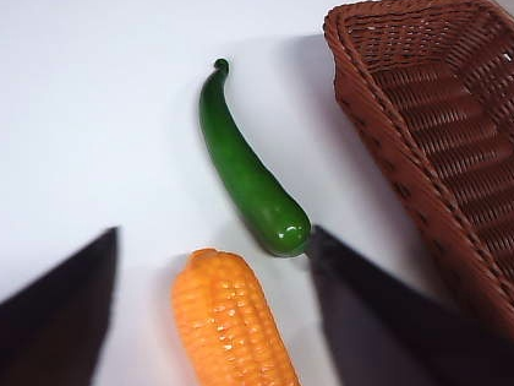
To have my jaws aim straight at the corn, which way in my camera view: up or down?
It has to go down to point at the corn.
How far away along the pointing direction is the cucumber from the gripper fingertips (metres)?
0.21 metres in the pointing direction.
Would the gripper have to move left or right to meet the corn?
That's right.
